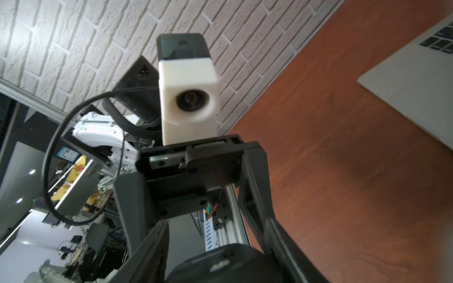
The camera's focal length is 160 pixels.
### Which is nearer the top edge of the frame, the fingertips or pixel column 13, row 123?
pixel column 13, row 123

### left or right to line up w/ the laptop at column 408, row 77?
right

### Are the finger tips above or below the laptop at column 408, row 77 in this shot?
below

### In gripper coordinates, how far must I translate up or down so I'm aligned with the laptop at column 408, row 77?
up: 55 millimeters

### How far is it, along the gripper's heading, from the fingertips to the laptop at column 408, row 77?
236 millimeters

